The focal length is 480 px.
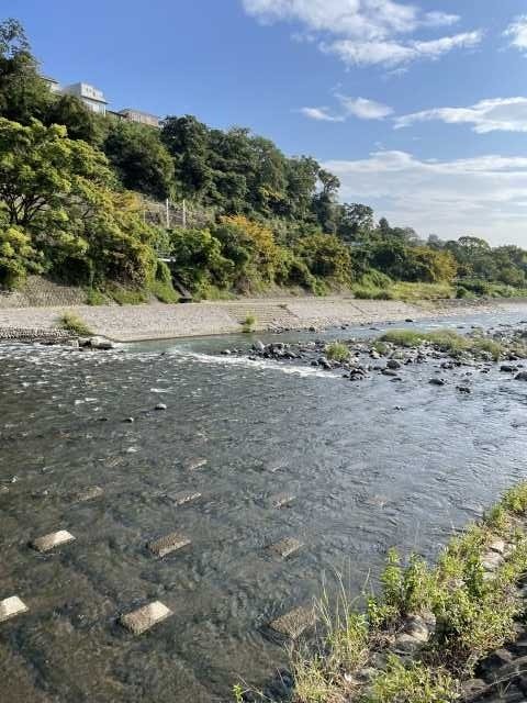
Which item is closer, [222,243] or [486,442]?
[486,442]

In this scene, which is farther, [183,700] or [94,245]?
[94,245]

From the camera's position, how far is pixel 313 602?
187 inches

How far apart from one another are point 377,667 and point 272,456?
5342 millimetres

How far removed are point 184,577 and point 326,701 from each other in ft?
7.30

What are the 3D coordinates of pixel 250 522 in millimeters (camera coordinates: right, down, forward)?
(-169, 2280, 6359)

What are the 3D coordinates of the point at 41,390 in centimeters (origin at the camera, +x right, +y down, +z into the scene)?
(-619, 109, 1326)

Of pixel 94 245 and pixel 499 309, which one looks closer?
pixel 94 245

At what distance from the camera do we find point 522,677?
9.65 ft

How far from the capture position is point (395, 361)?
1947 centimetres

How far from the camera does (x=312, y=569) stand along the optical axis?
5.34 metres

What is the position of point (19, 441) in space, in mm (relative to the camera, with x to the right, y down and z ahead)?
(-4705, 1724, 9172)

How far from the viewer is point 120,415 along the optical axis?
11.3 meters

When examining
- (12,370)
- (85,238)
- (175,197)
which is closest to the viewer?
(12,370)

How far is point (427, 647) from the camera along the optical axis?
3.72 metres

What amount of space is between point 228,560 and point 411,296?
55.3 meters

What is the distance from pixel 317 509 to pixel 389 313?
4168 cm

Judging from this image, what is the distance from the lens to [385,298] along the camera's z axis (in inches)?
2124

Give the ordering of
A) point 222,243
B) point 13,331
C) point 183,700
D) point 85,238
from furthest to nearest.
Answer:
point 222,243 > point 85,238 > point 13,331 > point 183,700

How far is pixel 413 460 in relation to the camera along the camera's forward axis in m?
8.90

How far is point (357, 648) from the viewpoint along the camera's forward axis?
379 cm

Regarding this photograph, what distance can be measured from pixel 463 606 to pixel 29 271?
29355 mm

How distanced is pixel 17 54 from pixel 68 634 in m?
52.0
